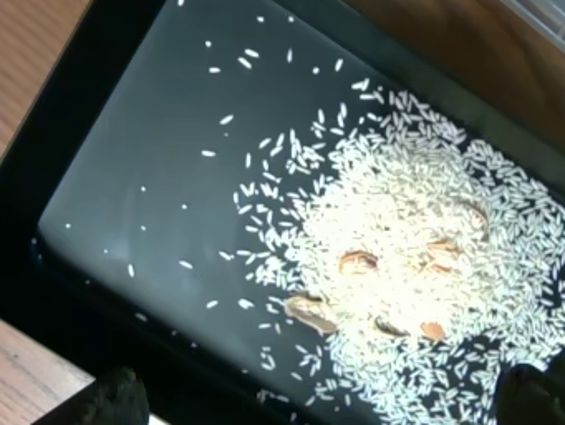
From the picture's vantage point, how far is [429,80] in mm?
229

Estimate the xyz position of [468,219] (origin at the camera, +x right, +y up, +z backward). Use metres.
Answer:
(0.086, -0.003, -0.245)

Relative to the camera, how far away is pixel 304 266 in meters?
0.258

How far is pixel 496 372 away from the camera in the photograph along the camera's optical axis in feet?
0.852

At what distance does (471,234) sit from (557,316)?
0.061 metres

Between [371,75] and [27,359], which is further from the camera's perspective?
[27,359]

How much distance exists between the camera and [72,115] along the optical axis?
0.241m

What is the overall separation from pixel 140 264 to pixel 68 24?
11.8cm

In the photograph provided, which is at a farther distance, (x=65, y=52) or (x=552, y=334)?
(x=552, y=334)

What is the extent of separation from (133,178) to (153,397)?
102mm

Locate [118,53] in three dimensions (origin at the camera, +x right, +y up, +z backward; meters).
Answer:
(-0.073, 0.071, -0.244)

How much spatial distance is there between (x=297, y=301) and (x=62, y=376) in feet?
0.427

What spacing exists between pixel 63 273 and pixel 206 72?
121mm

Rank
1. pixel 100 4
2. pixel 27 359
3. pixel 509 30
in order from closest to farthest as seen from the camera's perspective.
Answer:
pixel 100 4, pixel 509 30, pixel 27 359

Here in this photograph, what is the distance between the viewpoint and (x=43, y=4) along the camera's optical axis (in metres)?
0.255

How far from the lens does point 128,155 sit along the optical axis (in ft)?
0.850

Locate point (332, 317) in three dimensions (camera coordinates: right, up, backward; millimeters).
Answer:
(25, -51, -261)

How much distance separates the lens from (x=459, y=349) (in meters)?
0.259

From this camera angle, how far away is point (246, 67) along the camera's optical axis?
0.248 m

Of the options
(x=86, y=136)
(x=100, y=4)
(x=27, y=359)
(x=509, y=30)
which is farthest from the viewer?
(x=27, y=359)

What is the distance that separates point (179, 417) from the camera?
0.815ft

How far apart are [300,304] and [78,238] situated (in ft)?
0.370

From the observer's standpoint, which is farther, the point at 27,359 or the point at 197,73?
the point at 27,359
